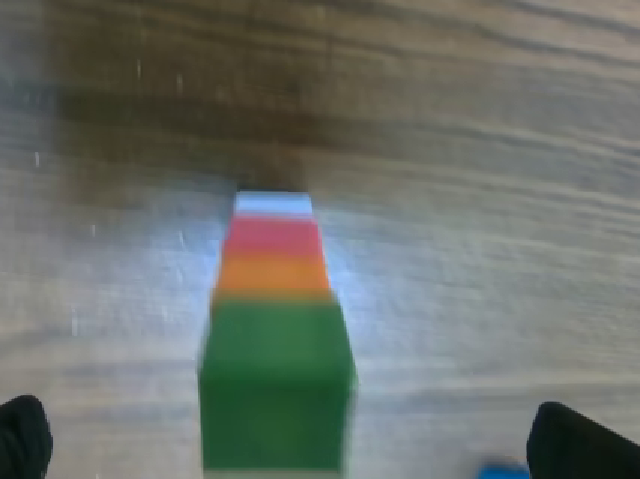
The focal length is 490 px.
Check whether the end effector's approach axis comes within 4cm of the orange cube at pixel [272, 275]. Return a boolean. True
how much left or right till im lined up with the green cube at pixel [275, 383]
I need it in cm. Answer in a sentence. To line the gripper up with the green cube at pixel [275, 383], it needs to move 0.2cm to the left.
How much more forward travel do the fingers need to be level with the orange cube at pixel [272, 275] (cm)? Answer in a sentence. Depth-wise, along the approach, the orange cube at pixel [272, 275] lies in front of the fingers by 2.5cm.
